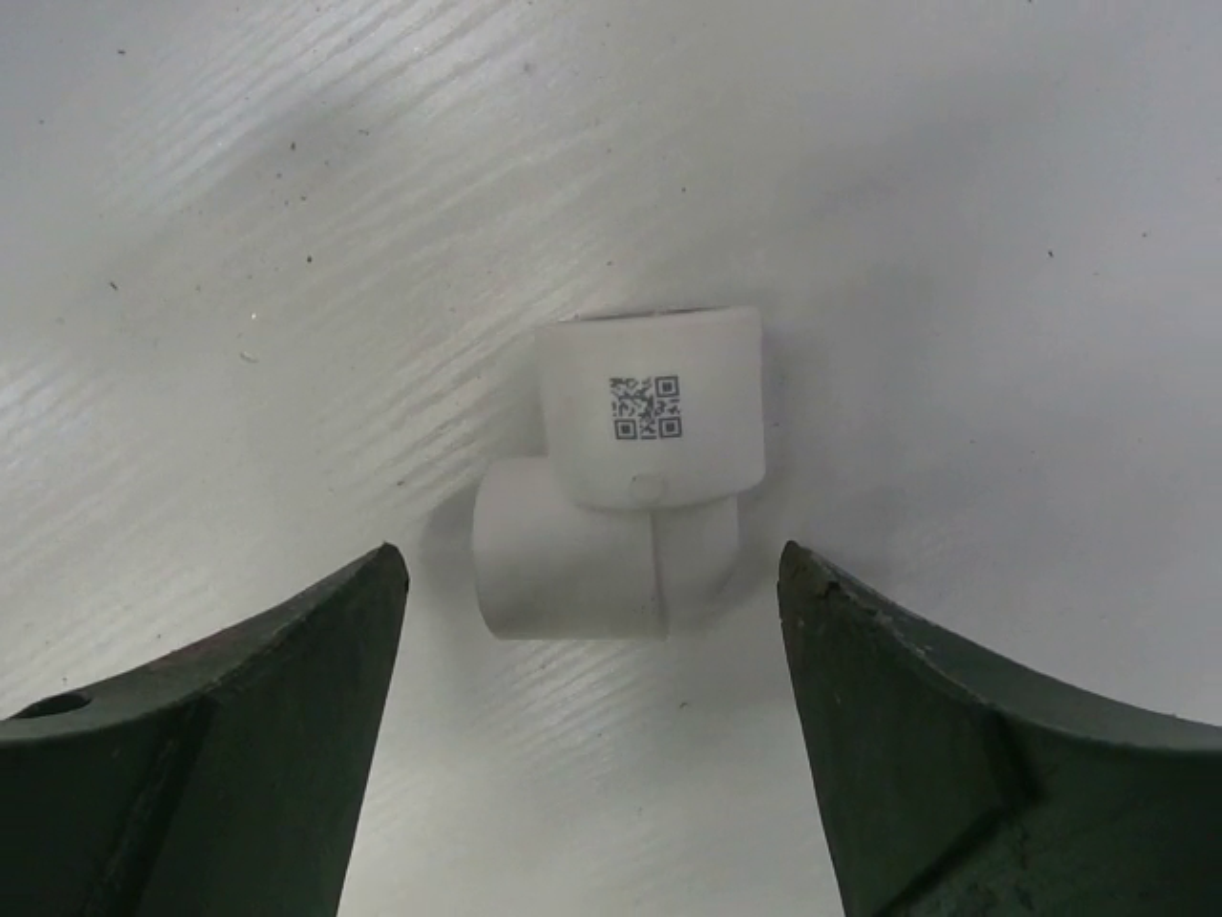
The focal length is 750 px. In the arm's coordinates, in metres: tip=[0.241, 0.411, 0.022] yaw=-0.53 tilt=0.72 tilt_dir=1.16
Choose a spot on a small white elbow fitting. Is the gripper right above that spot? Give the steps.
Small white elbow fitting: pixel (604, 535)
Going straight down, the gripper lands at: (592, 566)
Offset right in the image ≈ 0.004 m
Offset up in the image ≈ 0.011 m
Image right, in the arm's axes = (cos(yaw), sin(yaw)) = (cos(-0.53), sin(-0.53)) = (0.863, -0.506)
Image up, in the arm's axes = (-sin(yaw), cos(yaw)) = (0.506, 0.863)
Move = offset right * image right + offset up * image up = 0.004 * (0.863, -0.506) + 0.011 * (0.506, 0.863) = (0.009, 0.007) m
Goal = tip + move = (0.241, 0.411) + (0.009, 0.007) = (0.250, 0.418) m
Length of the move = sqrt(0.009^2 + 0.007^2) = 0.011 m
Lined up (within 0.02 m)? 0.011 < 0.02, so yes
